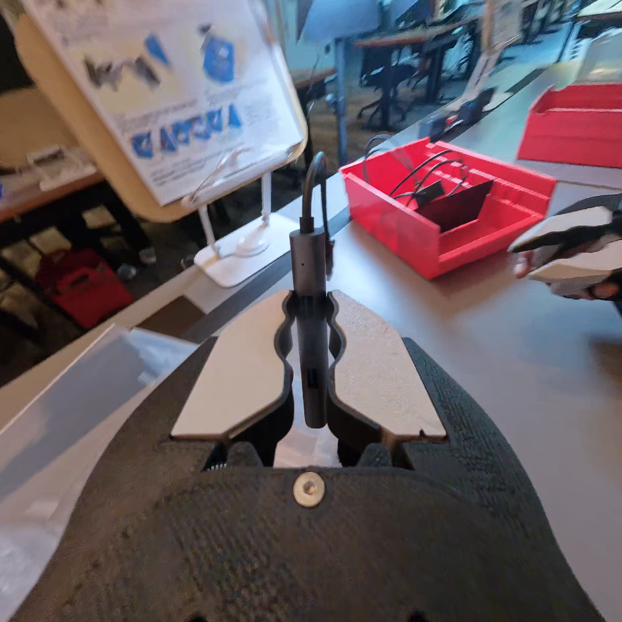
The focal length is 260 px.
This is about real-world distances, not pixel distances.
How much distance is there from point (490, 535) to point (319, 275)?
0.096m

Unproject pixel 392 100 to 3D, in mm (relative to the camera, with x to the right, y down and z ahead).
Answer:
(993, -2563, 3179)

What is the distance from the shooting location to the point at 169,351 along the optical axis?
308 mm

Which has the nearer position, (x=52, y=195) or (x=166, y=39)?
(x=166, y=39)

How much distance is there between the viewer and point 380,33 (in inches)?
109.54

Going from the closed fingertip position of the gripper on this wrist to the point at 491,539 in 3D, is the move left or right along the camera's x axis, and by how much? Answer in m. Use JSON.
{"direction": "right", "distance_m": 0.031}

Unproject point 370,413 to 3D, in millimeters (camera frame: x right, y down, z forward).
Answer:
(15, 27, 68)

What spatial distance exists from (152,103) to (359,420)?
0.475 metres

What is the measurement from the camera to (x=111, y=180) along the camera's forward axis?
0.343 m

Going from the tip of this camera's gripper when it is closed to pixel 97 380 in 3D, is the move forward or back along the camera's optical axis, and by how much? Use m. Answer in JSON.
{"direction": "forward", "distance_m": 0.171}

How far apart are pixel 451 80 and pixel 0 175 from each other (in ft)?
17.489

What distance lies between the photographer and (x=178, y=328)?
44.3 cm

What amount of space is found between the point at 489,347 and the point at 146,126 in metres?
0.540

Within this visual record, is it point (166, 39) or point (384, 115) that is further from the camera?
point (384, 115)

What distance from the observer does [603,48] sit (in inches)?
35.98

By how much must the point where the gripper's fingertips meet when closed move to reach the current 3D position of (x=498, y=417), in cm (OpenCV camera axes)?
(20.3, 12.5, 13.8)

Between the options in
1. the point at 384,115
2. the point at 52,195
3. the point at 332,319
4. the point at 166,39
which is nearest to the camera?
the point at 332,319

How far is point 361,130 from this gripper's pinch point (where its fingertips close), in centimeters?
378.6

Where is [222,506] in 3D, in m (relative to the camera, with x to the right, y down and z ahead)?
(-0.016, 0.035, 0.047)

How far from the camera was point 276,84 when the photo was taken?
1.450 feet

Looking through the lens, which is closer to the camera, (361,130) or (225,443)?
(225,443)

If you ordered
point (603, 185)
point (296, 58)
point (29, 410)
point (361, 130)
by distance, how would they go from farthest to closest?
point (296, 58) → point (361, 130) → point (603, 185) → point (29, 410)

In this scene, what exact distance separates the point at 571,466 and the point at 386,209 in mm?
388

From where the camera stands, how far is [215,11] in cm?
37.3

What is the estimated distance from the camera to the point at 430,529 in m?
0.045

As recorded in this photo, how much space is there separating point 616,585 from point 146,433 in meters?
0.348

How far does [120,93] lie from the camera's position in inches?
12.99
